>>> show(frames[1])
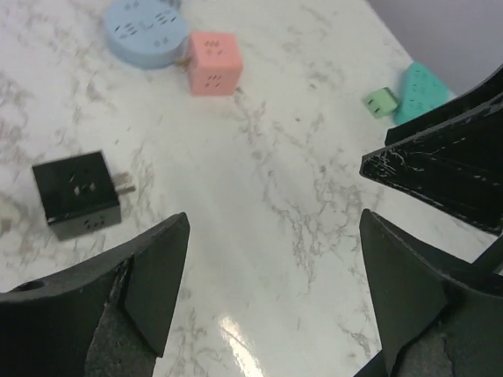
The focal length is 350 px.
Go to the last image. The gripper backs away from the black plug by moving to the right.
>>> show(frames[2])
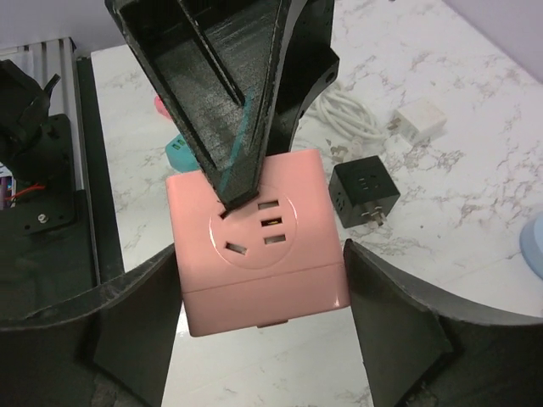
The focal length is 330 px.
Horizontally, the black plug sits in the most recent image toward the right.
